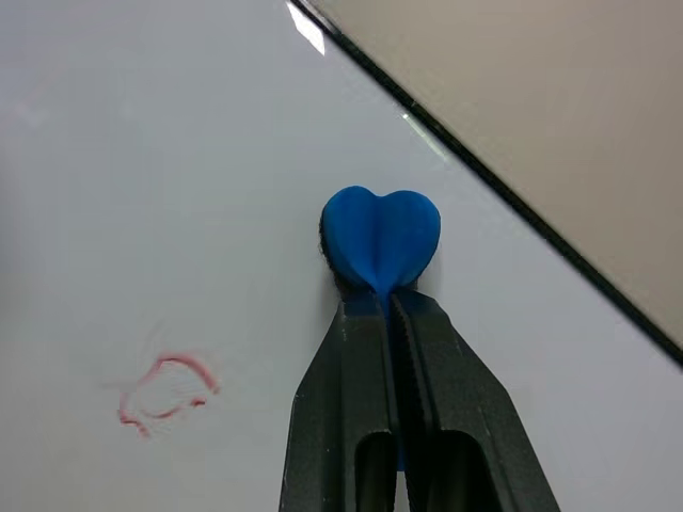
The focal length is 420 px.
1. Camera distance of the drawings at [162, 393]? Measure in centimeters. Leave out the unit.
11.7
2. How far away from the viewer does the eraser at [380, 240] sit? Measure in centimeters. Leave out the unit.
9.9
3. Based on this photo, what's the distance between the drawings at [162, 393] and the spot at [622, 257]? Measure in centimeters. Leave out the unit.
12.8
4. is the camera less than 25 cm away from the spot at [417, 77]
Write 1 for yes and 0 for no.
1
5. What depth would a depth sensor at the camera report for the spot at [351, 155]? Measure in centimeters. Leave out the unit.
11.6
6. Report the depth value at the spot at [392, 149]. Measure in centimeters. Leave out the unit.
11.5
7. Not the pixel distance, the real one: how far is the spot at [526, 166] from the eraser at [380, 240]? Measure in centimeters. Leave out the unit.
4.7
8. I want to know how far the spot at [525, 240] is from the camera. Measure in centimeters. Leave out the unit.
10.9
